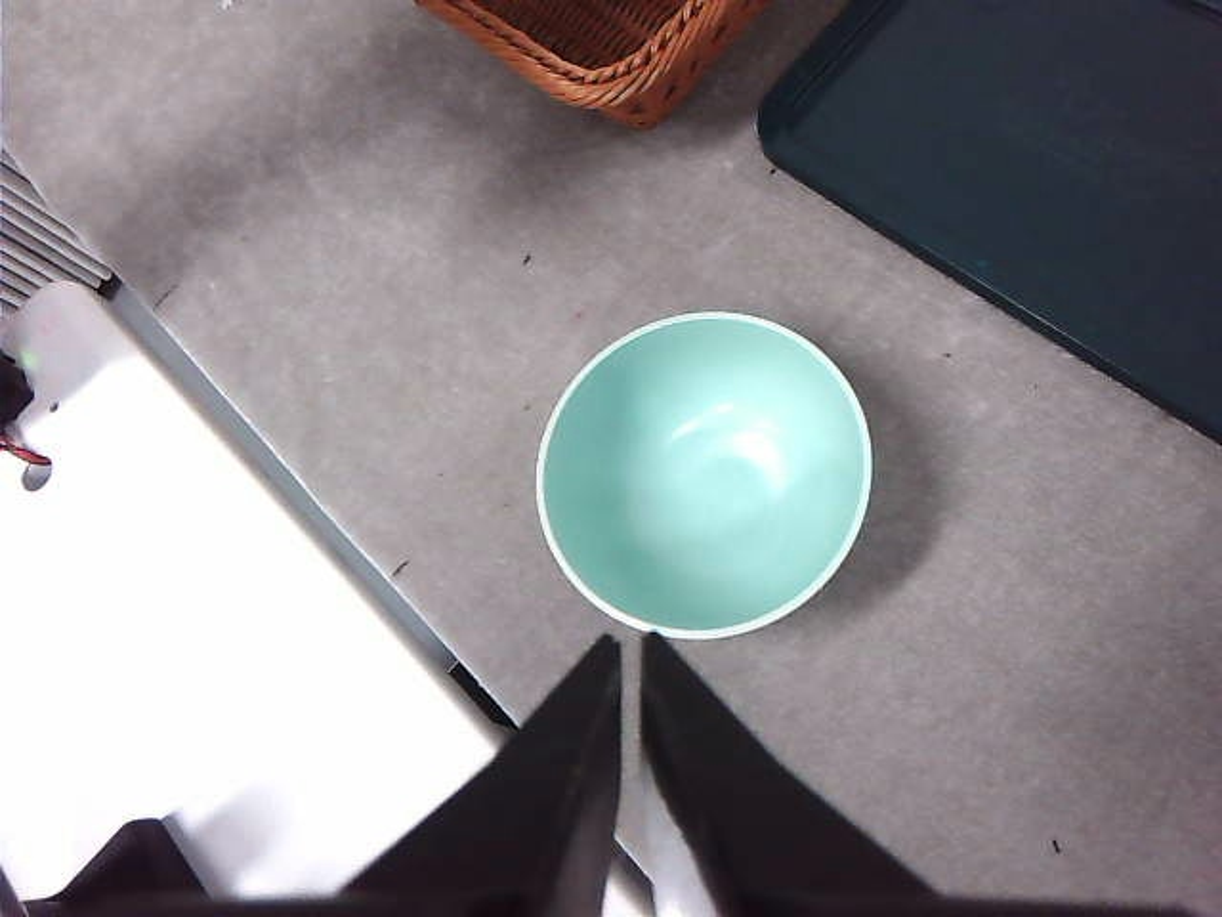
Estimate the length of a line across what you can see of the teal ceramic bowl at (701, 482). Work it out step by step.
Actual size ≈ 11.7 cm
Edges: (537, 475), (869, 475)
Apparent size = 869 - 537 = 332 px
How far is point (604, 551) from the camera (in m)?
0.329
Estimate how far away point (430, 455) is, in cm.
39.8
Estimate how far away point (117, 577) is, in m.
0.423
